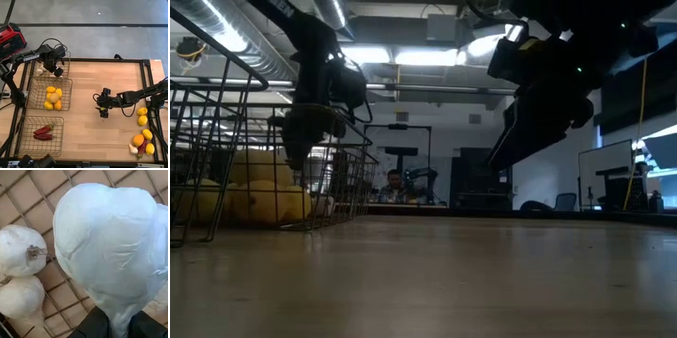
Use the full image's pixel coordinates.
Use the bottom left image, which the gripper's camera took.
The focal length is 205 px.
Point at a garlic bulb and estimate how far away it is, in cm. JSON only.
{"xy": [115, 251], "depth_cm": 7.5}
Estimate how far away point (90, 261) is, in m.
0.078
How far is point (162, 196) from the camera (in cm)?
17.1
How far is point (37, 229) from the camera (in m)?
0.203
